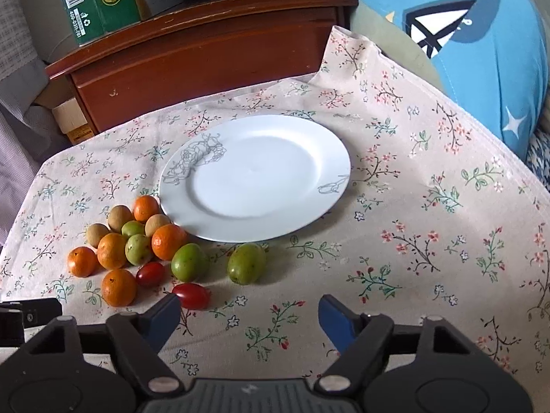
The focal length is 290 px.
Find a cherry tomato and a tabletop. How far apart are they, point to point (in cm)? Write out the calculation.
Cherry tomato: at (192, 295), depth ~ 21.7 cm
Tabletop: at (428, 210), depth ~ 24.1 cm
Offset across the image ~ 22.7 cm
Depth offset = 24.1 - 21.7 = 2.4 cm
Total distance = sqrt(offset across the image**2 + depth offset**2) = sqrt(22.7**2 + 2.4**2) = 22.8 cm
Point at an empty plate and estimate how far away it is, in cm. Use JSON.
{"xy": [331, 187], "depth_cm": 26.5}
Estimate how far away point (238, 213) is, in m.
0.28
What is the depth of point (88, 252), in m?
0.26
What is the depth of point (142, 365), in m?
0.06
